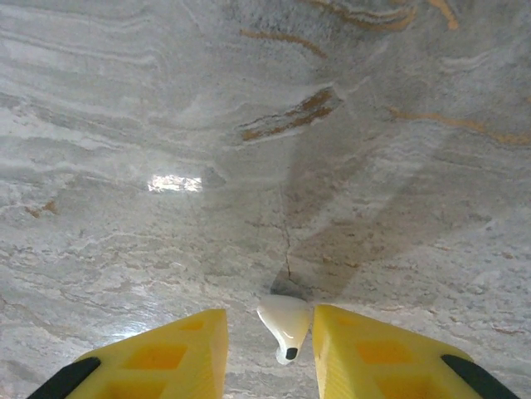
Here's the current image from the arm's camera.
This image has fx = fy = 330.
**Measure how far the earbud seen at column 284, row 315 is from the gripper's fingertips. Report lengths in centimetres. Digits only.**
0.6

